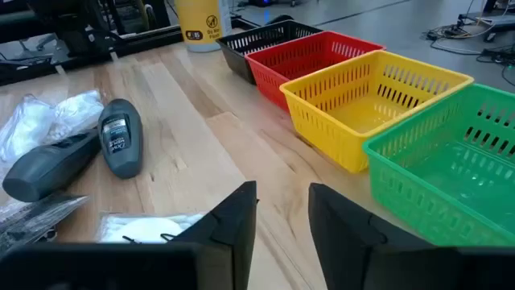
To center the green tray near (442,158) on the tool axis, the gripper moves 16.7 cm to the right and 4.3 cm down.
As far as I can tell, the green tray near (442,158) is 24.9 cm from the camera.
